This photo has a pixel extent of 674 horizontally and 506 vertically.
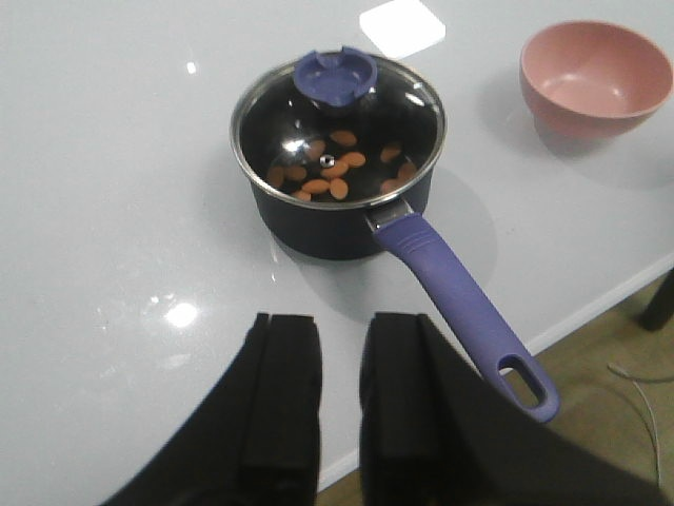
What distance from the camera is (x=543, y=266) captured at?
0.431 m

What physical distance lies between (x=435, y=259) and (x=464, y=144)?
0.218m

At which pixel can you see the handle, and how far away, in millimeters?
(463, 306), 304 millimeters

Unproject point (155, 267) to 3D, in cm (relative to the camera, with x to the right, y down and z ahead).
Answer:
(-15.9, 3.3, 45.1)

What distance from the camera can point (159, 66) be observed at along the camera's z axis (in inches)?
23.93

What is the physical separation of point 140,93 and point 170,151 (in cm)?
10.3

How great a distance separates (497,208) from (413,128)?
0.346 feet

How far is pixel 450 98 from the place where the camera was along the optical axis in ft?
1.797

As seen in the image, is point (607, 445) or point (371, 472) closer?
point (371, 472)

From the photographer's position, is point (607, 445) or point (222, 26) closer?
point (222, 26)

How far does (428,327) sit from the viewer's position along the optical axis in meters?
0.109

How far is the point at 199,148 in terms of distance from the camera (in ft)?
1.736

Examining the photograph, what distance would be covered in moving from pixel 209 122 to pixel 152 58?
139 mm

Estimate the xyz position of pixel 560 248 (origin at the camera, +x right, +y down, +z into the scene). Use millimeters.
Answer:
(189, 16, 440)

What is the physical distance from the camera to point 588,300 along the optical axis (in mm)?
412

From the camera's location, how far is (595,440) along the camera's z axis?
105.2cm

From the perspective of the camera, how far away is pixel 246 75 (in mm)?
591

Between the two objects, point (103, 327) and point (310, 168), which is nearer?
point (103, 327)
